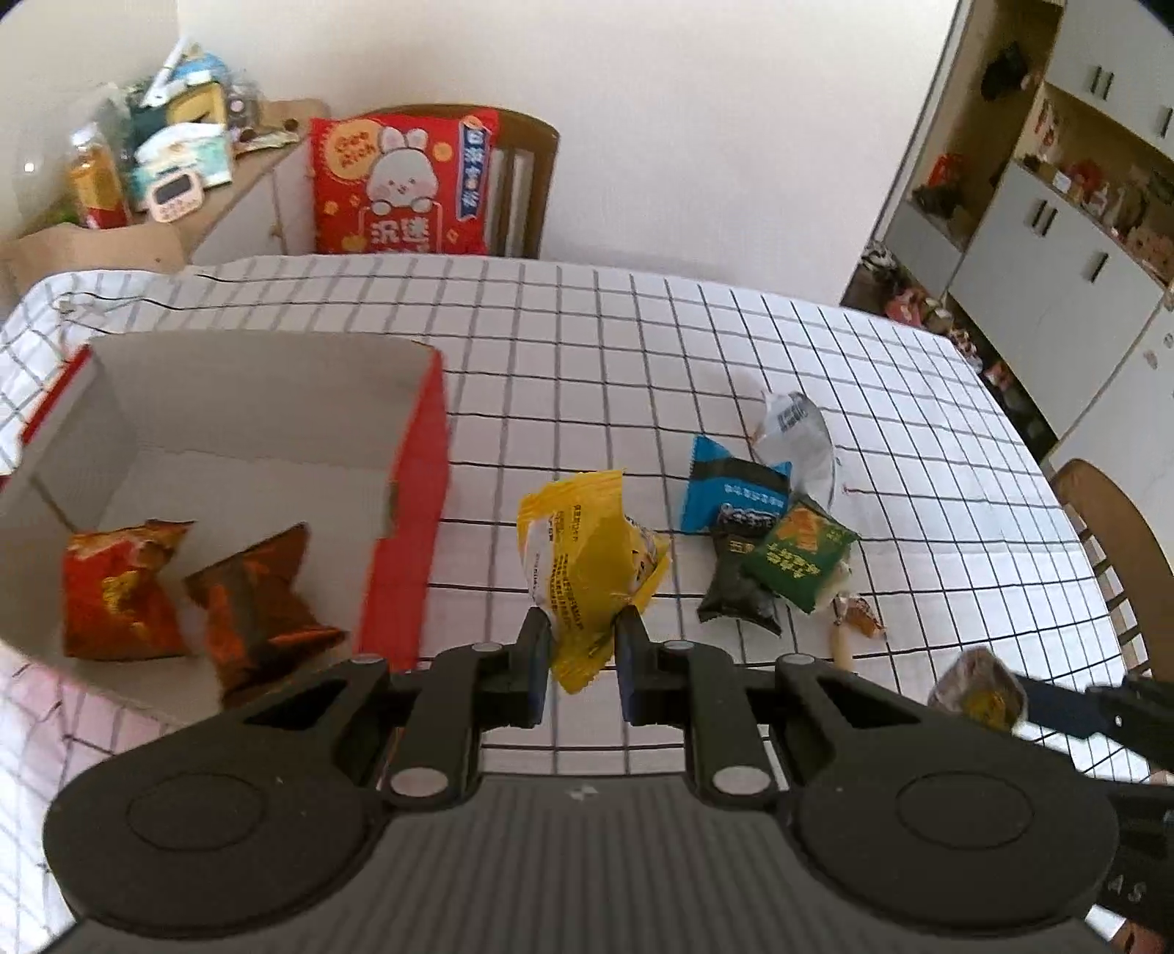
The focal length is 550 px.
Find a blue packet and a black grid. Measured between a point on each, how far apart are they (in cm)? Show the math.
Blue packet: at (748, 492), depth: about 33.9 cm
Black grid: at (572, 365), depth: about 44.2 cm
Gap in the image plane: about 15.3 cm
Depth gap = 44.2 - 33.9 = 10.3 cm
Straight-line distance = sqrt(gap in the image plane^2 + depth gap^2) = sqrt(15.3^2 + 10.3^2) = 18.4 cm
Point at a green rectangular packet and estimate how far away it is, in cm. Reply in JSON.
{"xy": [797, 561], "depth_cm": 29.7}
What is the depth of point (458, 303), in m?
0.47
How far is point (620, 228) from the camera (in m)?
1.10
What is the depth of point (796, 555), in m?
0.30
